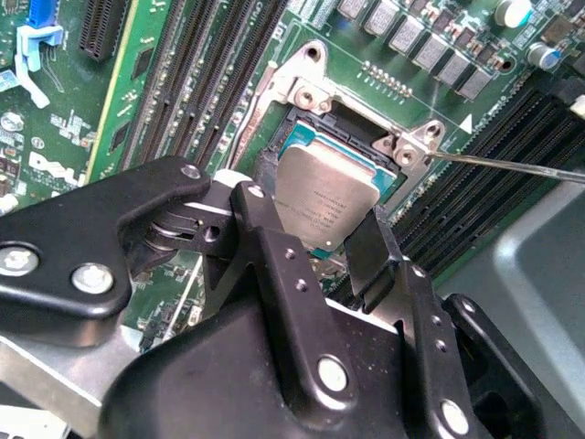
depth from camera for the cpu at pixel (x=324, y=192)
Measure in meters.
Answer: 0.146 meters.
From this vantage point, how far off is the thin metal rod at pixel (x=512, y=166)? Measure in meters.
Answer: 0.108 meters.
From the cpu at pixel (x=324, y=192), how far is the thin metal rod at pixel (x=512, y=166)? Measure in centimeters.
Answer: 6.5 centimeters.
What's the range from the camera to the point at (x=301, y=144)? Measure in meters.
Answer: 0.140 meters.
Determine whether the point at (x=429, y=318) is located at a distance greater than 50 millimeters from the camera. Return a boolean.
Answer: True
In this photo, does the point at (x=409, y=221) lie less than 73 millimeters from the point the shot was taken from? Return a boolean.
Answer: False
